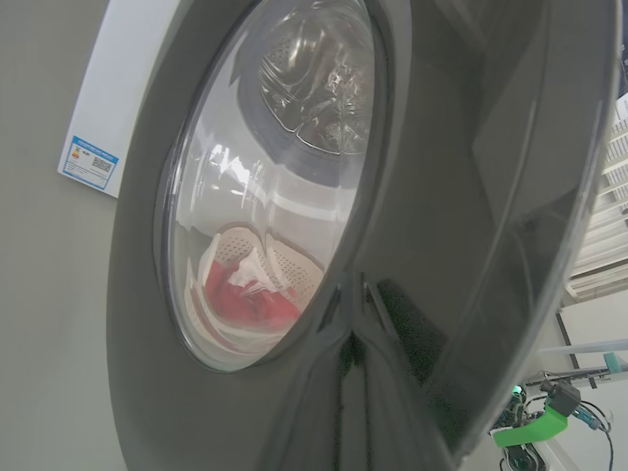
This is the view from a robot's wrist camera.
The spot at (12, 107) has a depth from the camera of 22.7 inches.
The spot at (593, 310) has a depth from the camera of 77.2 inches.
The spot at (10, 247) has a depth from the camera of 20.2 inches.
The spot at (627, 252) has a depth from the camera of 69.4 inches.
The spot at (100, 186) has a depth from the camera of 24.4 inches.
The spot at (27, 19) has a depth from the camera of 25.1 inches.
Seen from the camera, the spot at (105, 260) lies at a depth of 23.3 inches.
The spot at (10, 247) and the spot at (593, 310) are 113.4 inches apart.
